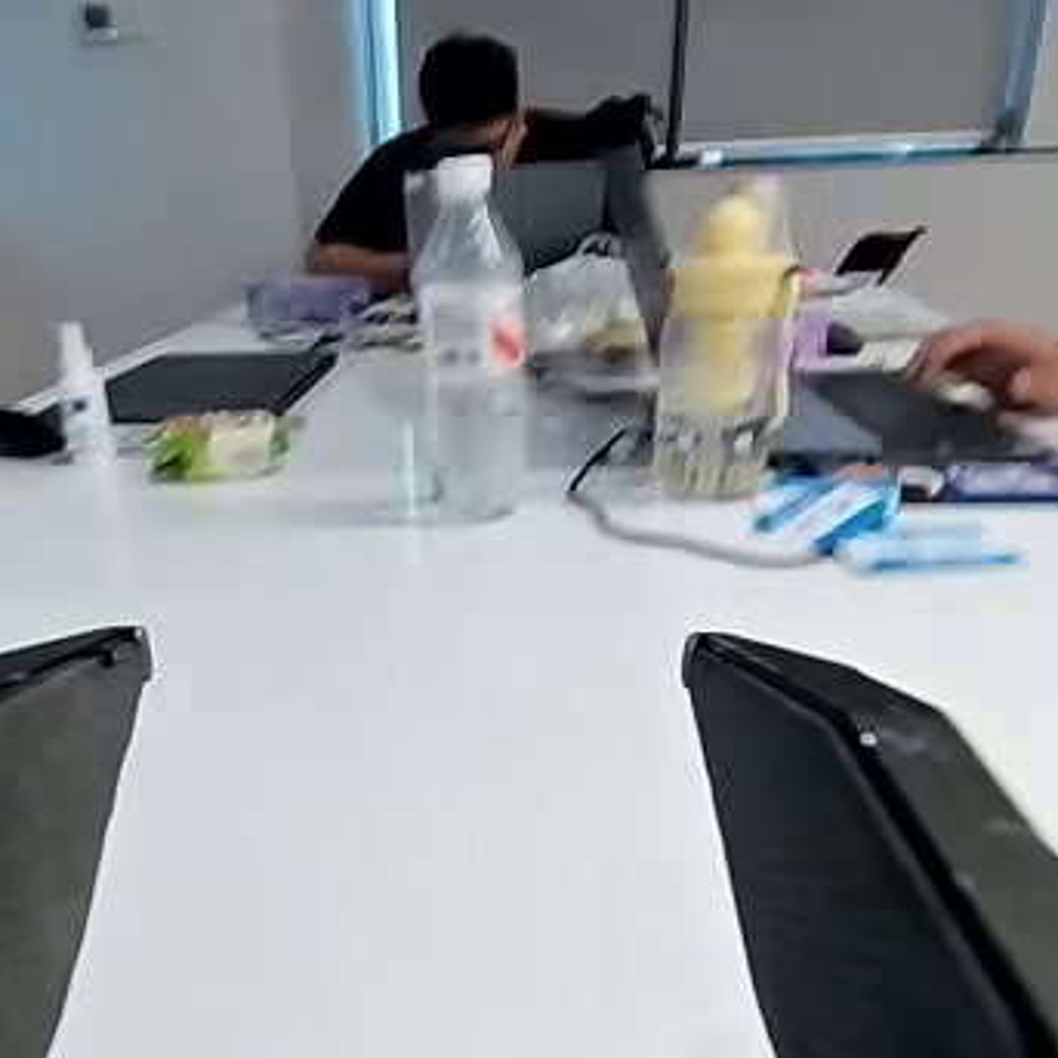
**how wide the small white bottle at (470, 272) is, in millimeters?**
About 64 millimeters.

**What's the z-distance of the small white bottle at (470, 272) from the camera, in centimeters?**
About 58.3 centimeters.

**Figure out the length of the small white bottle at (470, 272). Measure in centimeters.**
About 22.7 centimeters.

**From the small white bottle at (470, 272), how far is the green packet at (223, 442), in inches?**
About 10.7 inches.

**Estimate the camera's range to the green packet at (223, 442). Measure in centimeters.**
About 75.6 centimeters.

